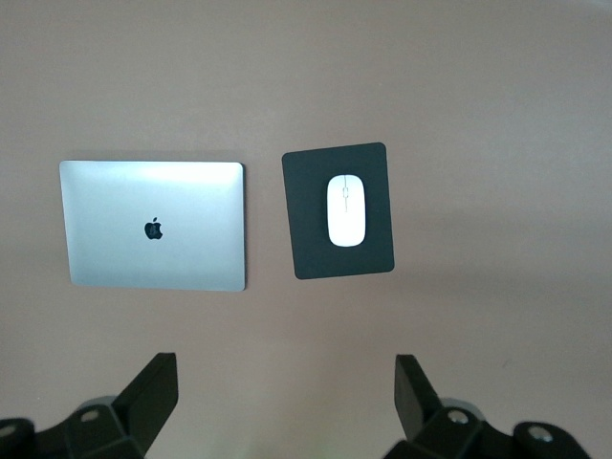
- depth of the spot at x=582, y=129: 22 inches
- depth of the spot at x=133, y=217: 24 inches
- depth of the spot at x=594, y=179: 22 inches
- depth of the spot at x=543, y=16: 21 inches
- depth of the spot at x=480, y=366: 25 inches
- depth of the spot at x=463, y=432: 4 inches
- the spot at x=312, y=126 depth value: 23 inches
